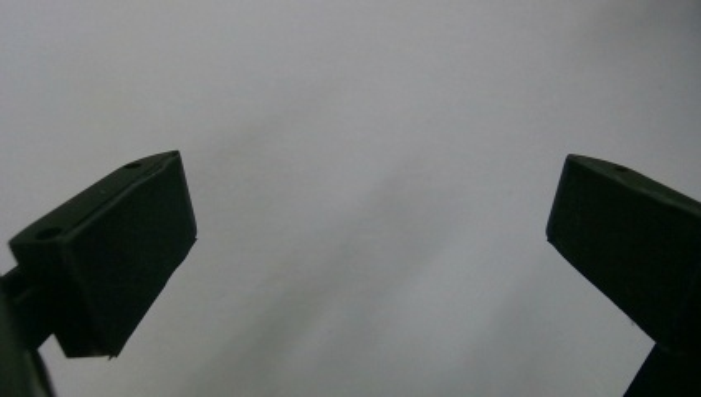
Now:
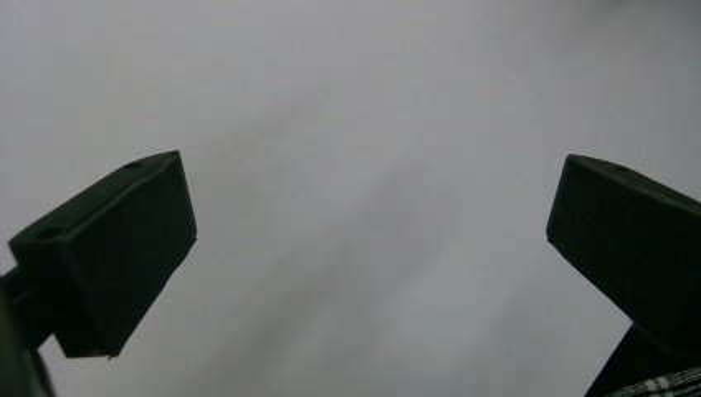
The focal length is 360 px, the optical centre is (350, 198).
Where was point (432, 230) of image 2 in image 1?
[431, 263]
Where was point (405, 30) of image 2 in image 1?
[401, 44]
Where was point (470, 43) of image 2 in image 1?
[469, 57]
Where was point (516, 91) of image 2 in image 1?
[518, 108]
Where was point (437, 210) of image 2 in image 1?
[436, 241]
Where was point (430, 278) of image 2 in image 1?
[429, 315]
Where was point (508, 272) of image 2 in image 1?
[511, 306]
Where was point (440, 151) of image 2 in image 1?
[439, 175]
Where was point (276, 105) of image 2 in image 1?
[267, 130]
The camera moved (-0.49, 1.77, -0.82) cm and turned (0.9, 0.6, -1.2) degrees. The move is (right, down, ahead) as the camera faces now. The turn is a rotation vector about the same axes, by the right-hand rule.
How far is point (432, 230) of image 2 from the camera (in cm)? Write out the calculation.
In image 1: (431, 263)
Lens distortion: small
Corrected for the turn = (431, 263) rotated by (-0.9, -0.6, 1.2) degrees = (426, 270)
Shift in y = 270 - 230 = 40 px
Pixels from centre = 270 - 198 = 72 px
Depth = (focal length × move down - pixels from centre × move ahead) / shift = (360 × 1.77 - 72 × (-0.82)) / 40 = (637.2 - (-59.04)) / 40 = 696.24 / 40 = 17.4 cm
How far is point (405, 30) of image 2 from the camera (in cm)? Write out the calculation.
In image 1: (401, 44)
Lens distortion: small
Corrected for the turn = (401, 44) rotated by (-0.9, -0.6, 1.2) degrees = (400, 52)
Shift in y = 52 - 30 = 22 px
Pixels from centre = 52 - 198 = -146 px
Depth = (focal length × move down - pixels from centre × move ahead) / shift = (360 × 1.77 - (-146) × (-0.82)) / 22 = (637.2 - 119.72) / 22 = 517.48 / 22 = 23.5 cm
